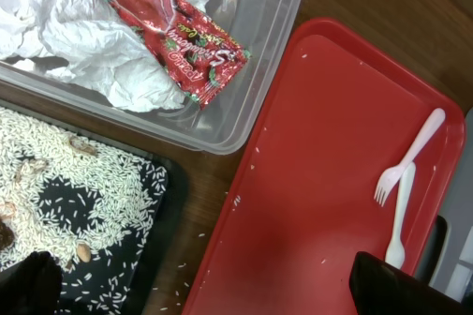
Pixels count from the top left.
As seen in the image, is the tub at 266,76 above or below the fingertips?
above
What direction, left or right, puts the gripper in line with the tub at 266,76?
right
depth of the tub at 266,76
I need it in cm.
roughly 31 cm
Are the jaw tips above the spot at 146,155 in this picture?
no
